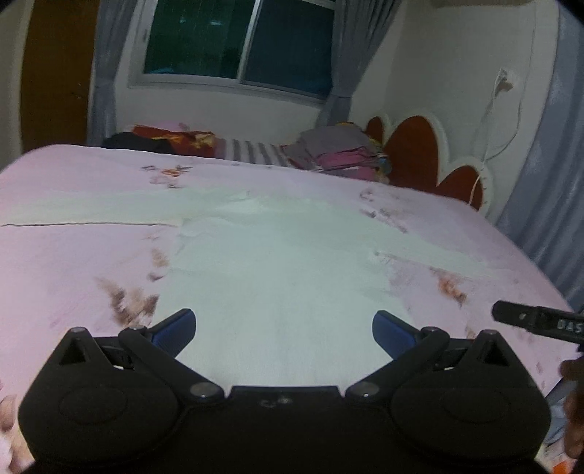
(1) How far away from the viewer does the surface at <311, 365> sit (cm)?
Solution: 28.1 centimetres
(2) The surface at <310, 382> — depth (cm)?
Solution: 26.3 centimetres
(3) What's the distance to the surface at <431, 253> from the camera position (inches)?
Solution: 23.0 inches
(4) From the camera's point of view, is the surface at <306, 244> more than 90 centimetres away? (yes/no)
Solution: no
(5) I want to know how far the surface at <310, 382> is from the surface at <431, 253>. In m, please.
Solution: 0.477 metres
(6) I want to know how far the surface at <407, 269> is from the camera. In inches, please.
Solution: 19.6 inches
